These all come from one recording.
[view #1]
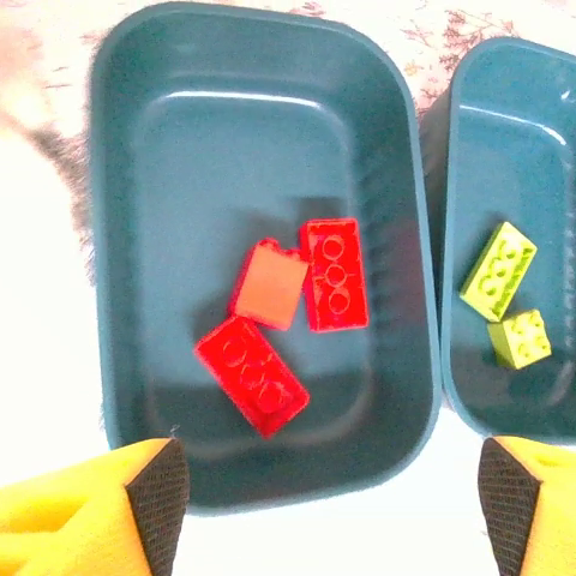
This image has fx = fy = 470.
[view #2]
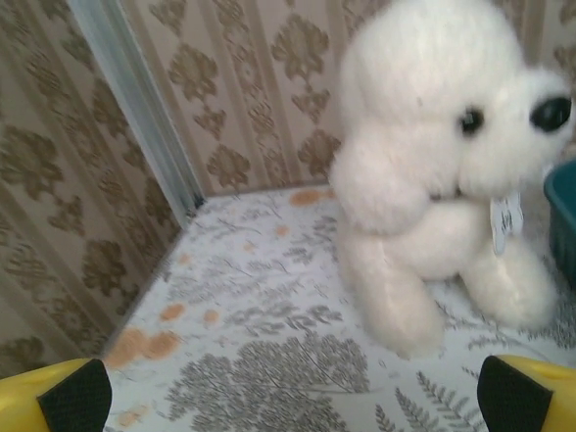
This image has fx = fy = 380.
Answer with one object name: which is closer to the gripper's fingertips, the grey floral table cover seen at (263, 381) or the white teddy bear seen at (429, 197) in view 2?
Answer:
the white teddy bear
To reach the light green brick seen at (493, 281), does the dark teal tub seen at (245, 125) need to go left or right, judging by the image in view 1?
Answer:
right
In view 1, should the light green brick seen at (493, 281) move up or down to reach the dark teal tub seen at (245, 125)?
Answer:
up
